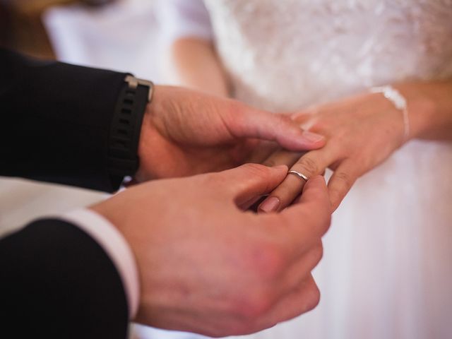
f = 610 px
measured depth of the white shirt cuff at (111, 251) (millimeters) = 348
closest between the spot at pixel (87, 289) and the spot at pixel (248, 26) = spot at pixel (87, 289)
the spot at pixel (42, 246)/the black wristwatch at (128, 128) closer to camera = spot at pixel (42, 246)
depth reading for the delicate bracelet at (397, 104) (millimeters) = 485
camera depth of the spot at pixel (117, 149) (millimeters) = 474
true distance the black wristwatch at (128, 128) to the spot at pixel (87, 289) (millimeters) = 164
